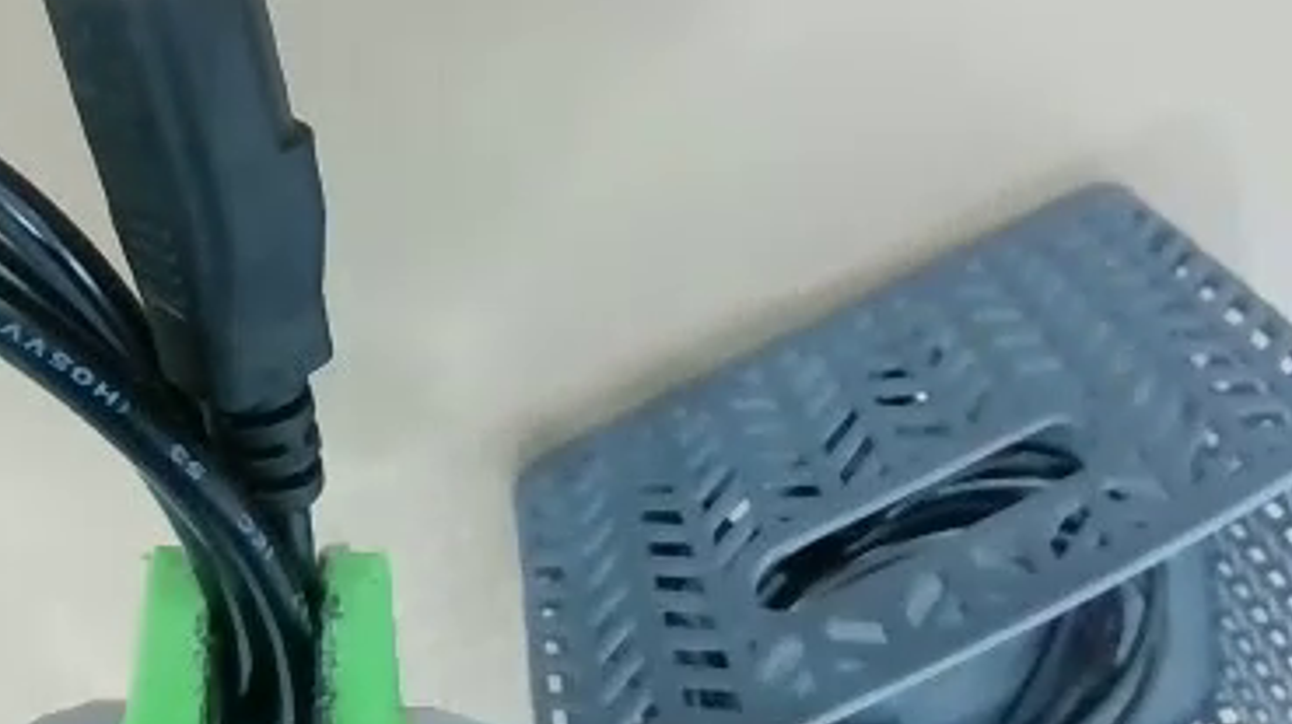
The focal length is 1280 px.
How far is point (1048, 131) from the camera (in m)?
0.314
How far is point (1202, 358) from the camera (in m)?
0.257
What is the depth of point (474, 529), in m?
0.367
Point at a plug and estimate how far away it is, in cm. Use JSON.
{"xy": [187, 183], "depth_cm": 10.9}
